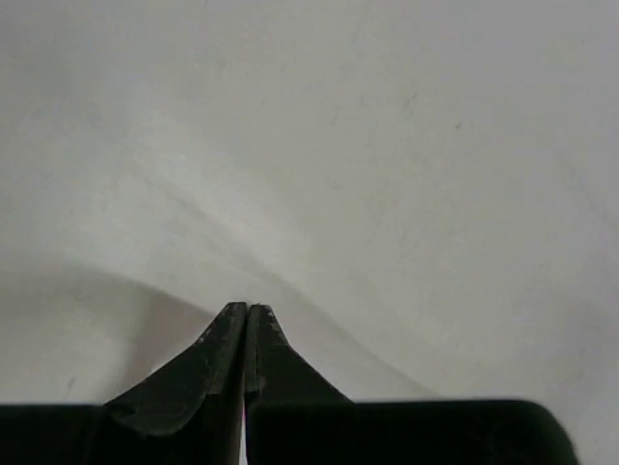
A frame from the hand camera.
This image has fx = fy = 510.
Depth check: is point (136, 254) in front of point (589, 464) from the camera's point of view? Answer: Yes
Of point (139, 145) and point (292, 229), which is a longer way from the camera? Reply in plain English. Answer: The farther one is point (292, 229).
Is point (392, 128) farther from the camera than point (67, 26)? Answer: Yes
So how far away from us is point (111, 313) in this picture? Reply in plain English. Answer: Approximately 18.8 cm.
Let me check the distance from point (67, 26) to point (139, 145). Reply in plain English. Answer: approx 4.6 cm
